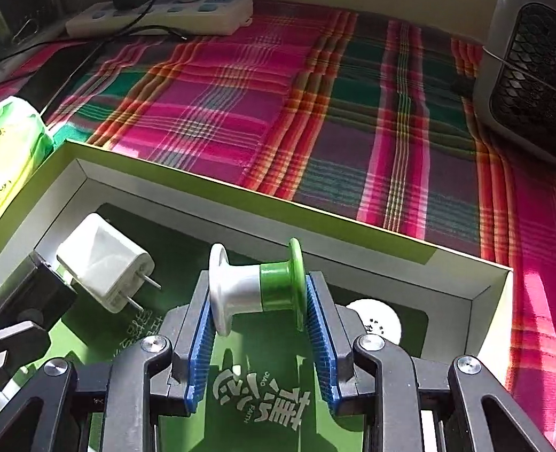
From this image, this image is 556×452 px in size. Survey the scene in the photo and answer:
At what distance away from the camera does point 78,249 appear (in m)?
0.136

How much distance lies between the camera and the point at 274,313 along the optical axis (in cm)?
14.3

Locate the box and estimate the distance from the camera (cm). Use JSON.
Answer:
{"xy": [206, 189], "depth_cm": 14.6}

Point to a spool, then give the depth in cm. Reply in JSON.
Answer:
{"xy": [257, 285], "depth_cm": 10.5}

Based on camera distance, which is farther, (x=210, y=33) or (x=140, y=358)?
(x=210, y=33)

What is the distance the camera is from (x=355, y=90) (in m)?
0.235

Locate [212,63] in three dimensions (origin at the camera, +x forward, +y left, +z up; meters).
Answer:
(0.258, 0.056, 0.141)

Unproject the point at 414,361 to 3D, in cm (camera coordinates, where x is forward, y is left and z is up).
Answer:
(7.9, -3.8, -3.7)

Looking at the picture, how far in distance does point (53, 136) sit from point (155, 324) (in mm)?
181

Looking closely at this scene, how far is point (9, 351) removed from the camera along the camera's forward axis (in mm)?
86

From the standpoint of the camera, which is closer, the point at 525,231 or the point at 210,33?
the point at 525,231

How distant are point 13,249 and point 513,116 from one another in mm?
339

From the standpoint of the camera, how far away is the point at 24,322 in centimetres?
9.5

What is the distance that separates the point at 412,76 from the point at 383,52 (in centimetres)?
4.6

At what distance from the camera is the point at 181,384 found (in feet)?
0.235

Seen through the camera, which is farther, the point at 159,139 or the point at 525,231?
the point at 159,139

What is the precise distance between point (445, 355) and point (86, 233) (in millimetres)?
179

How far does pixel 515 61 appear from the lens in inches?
6.25

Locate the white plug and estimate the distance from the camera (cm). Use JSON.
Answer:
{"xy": [105, 261], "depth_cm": 13.4}

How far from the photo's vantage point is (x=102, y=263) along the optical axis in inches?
5.24
